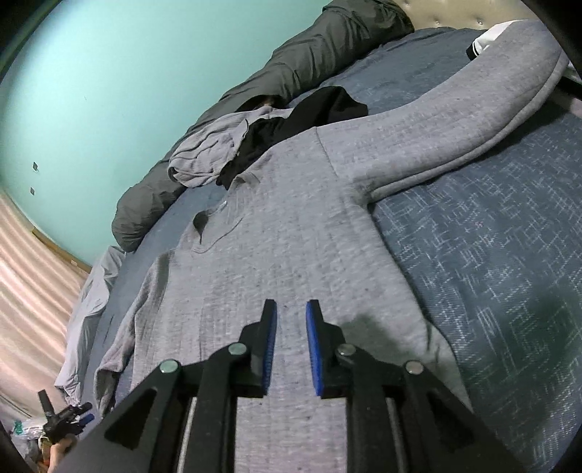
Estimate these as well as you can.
How far from the crumpled grey garment at pixel (x=211, y=152) is pixel (x=252, y=404) (cm)? Just the number.
Answer:
70.7
Distance of pixel (x=403, y=119) from the lens (cm)? Just the number.
Answer:
20.1
In this image, is the crumpled grey garment at pixel (x=211, y=152) over 50 cm away from the camera?
Answer:
Yes
Tell me the distance from the viewpoint to pixel (x=474, y=324). Use cm. Just the number.
Answer:
9.2
